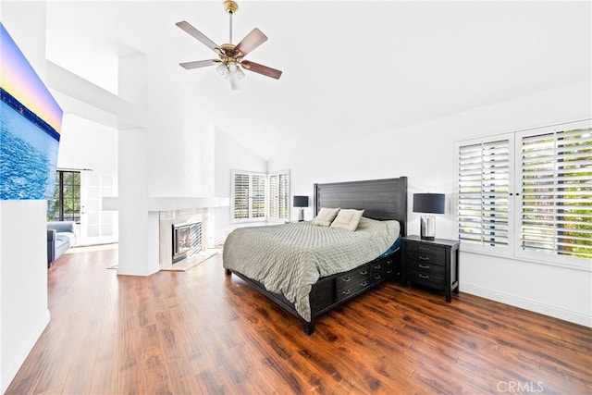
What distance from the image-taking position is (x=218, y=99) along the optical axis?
455cm

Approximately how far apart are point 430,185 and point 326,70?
2.27m

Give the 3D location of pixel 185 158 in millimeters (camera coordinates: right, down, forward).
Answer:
(-2283, -802, 4648)

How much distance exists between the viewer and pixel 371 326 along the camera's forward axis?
89.4 inches

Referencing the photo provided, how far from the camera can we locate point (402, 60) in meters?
2.57

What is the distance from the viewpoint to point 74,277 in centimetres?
354

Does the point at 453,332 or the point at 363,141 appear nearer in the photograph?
the point at 453,332

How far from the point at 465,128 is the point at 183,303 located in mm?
4336

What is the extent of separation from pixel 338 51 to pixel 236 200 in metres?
4.63

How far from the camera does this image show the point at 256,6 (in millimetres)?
2428

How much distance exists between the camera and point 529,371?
5.50 ft

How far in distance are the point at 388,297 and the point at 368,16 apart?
3.22 metres

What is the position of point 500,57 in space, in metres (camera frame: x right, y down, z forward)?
(2.06, -1.40, 2.26)

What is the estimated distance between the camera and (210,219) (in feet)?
19.1

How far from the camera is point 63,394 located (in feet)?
4.79

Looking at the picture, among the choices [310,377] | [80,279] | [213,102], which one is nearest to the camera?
[310,377]

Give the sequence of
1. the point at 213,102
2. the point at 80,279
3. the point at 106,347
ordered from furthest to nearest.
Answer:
the point at 213,102
the point at 80,279
the point at 106,347

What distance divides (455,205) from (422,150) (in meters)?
0.97

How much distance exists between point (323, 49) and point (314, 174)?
3007 millimetres

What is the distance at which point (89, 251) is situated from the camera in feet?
17.1

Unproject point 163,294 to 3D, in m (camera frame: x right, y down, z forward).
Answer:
(-1.76, 1.29, 2.99)

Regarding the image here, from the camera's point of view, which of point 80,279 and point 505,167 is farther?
point 80,279

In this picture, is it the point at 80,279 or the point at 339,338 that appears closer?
the point at 339,338
